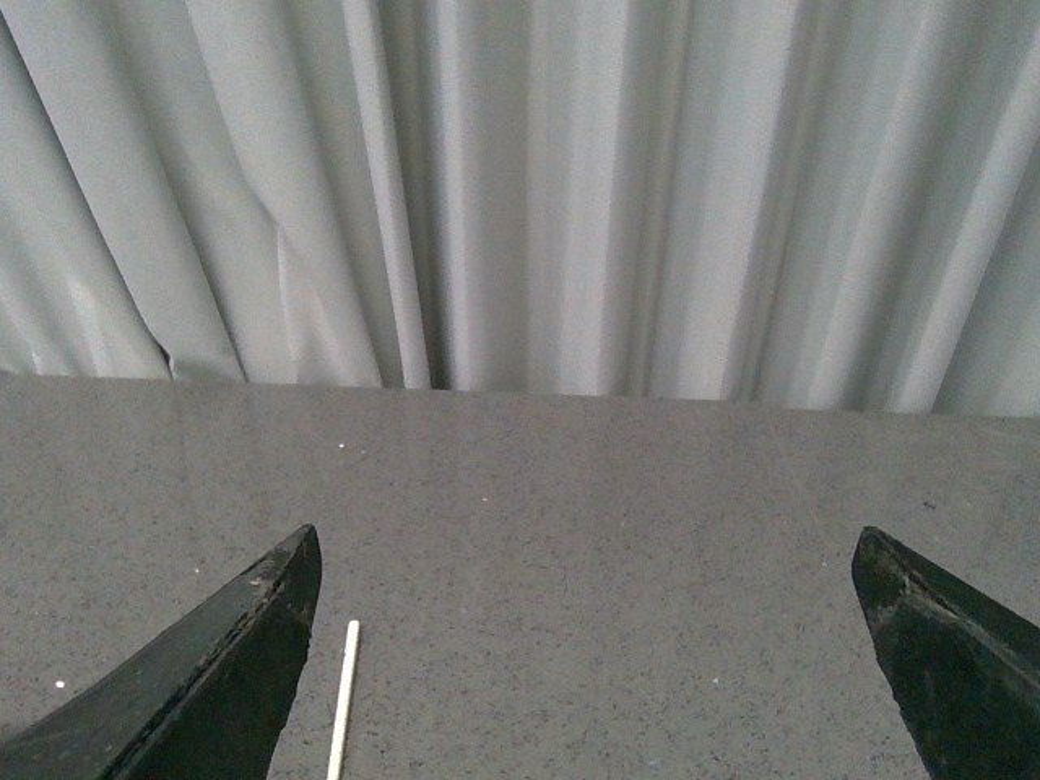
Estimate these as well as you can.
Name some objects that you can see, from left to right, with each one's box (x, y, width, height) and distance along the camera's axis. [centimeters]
1. grey curtain: [0, 0, 1040, 414]; 62.2 cm
2. white stick: [327, 621, 32, 159]; 37.4 cm

